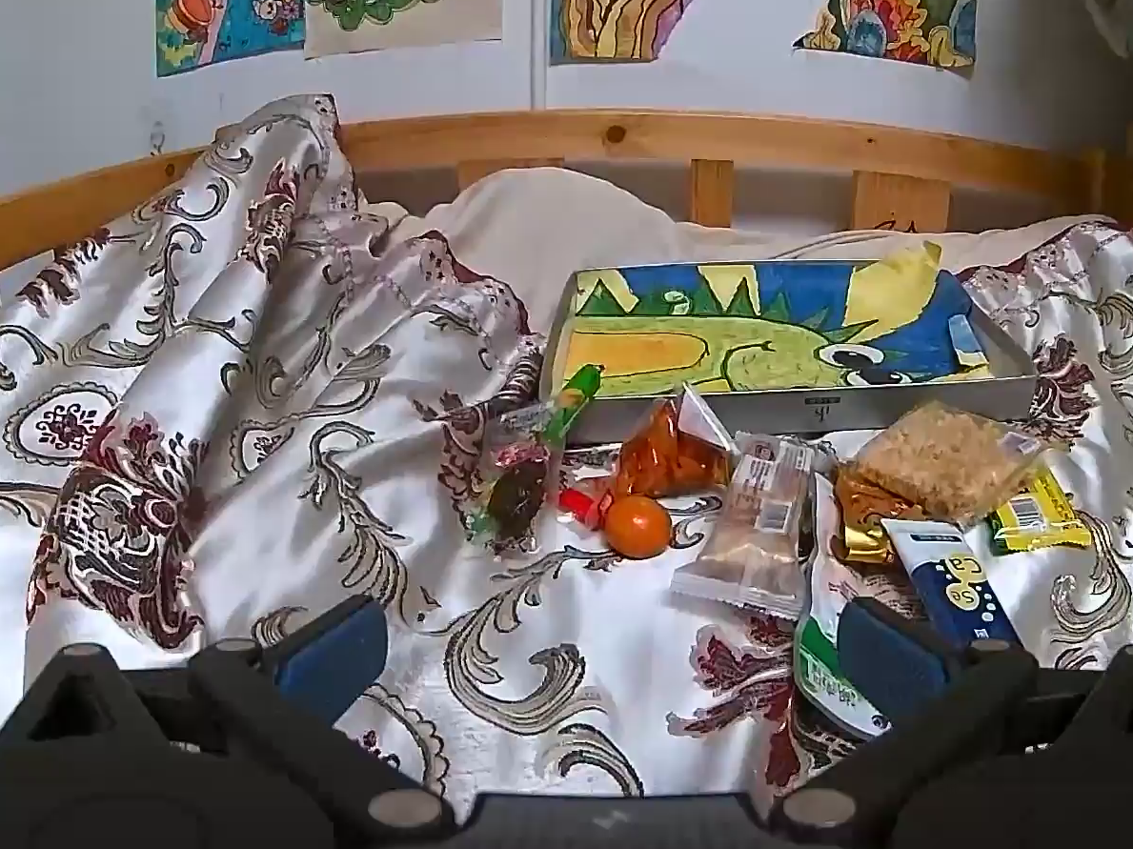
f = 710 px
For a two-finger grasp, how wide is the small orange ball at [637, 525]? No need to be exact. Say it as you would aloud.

thirty-five millimetres

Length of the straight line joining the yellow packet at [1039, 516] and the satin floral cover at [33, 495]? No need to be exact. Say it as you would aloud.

five hundred seven millimetres

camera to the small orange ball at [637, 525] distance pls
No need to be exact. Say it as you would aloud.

three hundred fifty-one millimetres

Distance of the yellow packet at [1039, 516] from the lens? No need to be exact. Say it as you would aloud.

three hundred twenty-seven millimetres

